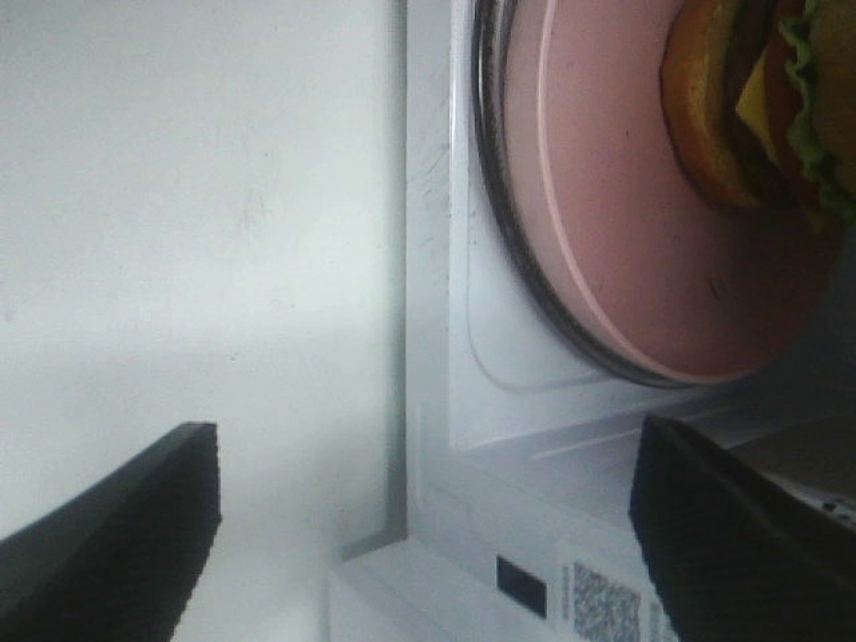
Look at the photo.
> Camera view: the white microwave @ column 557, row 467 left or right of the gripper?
Right.
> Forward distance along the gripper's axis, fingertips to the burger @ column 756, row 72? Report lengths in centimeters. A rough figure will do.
16 cm.
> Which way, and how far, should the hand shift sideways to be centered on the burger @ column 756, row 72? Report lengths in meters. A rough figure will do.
Right by 0.13 m.
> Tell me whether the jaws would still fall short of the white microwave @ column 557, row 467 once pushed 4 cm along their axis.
Yes.
